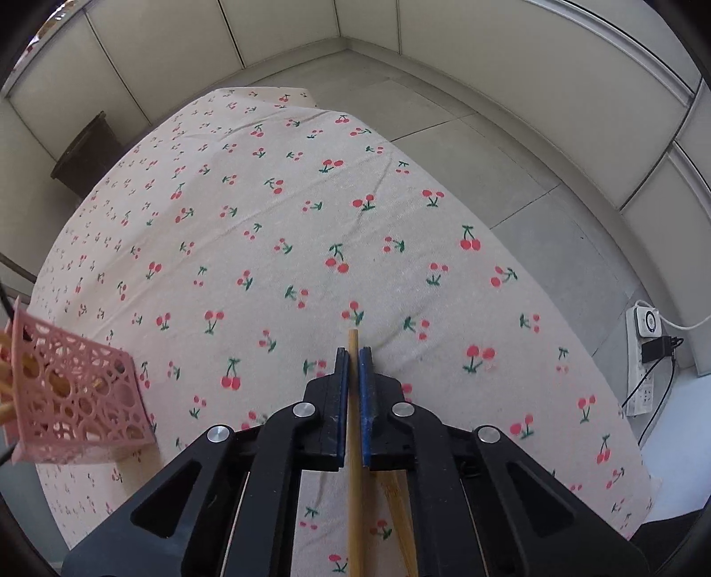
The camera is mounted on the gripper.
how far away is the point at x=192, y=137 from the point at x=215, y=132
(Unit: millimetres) Roughly 34 mm
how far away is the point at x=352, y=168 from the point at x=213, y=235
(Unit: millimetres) Roughly 104 mm
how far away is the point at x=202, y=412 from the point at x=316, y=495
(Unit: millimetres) Roughly 76 mm
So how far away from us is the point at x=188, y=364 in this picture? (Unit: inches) Roughly 5.3 in
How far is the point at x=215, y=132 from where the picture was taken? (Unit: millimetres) Roughly 209 mm
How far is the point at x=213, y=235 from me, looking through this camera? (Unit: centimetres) Roughly 16.4 cm
